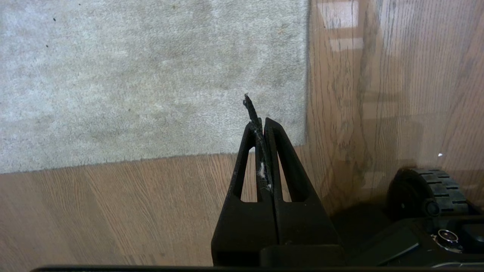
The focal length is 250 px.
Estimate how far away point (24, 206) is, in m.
0.591
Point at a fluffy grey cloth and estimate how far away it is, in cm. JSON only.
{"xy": [130, 73], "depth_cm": 44.4}
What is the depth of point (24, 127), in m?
0.500
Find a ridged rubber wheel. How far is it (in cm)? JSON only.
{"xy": [424, 195], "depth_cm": 43.4}
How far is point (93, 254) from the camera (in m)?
0.647
